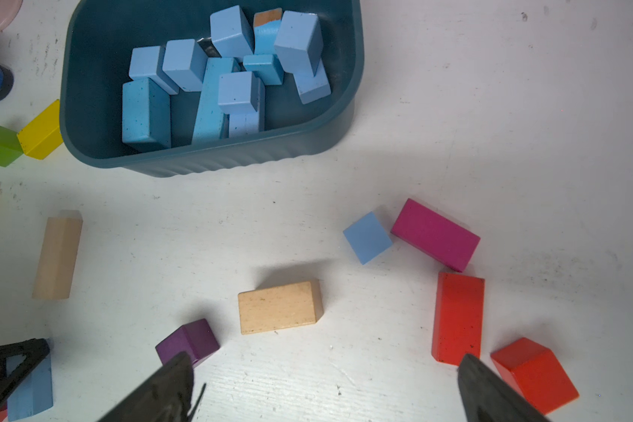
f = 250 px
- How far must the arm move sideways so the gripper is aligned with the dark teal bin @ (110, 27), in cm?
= left: 20.6
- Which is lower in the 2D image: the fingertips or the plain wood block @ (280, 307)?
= the fingertips
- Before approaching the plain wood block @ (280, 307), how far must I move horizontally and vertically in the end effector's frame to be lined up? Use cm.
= left: 3.5, then down: 5.0
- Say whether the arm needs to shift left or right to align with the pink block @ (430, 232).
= right
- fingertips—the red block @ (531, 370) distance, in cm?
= 15.3
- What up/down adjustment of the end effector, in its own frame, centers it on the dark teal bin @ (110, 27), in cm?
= up: 13.6
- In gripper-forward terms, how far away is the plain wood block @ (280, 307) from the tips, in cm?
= 8.2
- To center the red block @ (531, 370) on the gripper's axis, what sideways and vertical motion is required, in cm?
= right: 13.1, then down: 6.3
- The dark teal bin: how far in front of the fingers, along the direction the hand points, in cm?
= 22.7
